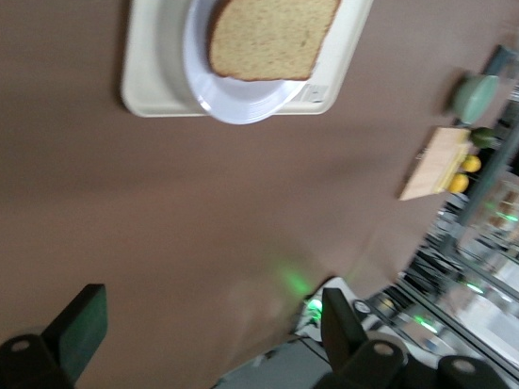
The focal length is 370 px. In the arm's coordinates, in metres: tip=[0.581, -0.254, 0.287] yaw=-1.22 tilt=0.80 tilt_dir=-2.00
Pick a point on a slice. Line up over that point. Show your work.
Slice: at (268, 25)
Where the gripper would land: (49, 95)
Gap right in the image ≈ 0.216 m
Gap up in the image ≈ 0.043 m
Image right, in the arm's axes = (cos(yaw), sin(yaw)) = (cos(-1.22), sin(-1.22)) = (0.344, -0.939)
Image up, in the arm's axes = (-sin(yaw), cos(yaw)) = (0.939, 0.344)
Move = gap right * image right + gap up * image up = 0.216 * (0.344, -0.939) + 0.043 * (0.939, 0.344) = (0.115, -0.188) m
Target = tip + move = (0.581, -0.254) + (0.115, -0.188) = (0.696, -0.442) m
Distance to move = sqrt(0.115^2 + (-0.188)^2) = 0.220 m
Lined up before moving (within 0.02 m)? 0.220 >= 0.02, so no
